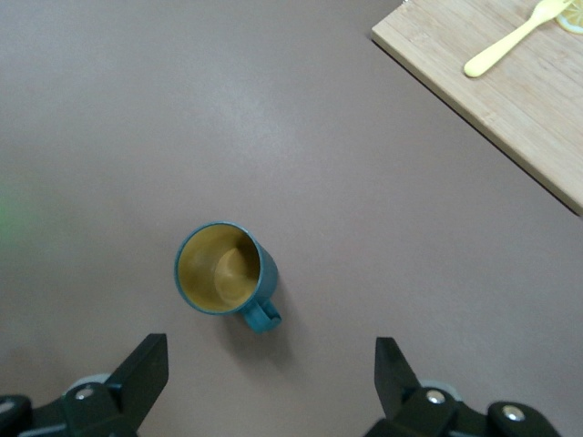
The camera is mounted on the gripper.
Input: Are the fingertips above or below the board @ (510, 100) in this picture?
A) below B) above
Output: A)
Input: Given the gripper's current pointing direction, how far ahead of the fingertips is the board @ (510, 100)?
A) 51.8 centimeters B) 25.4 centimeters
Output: B)
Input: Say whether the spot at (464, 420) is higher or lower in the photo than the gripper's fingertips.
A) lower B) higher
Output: A)
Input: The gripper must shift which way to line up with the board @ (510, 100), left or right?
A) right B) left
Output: A)
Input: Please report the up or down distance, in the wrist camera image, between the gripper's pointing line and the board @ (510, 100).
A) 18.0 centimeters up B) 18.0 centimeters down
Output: A)
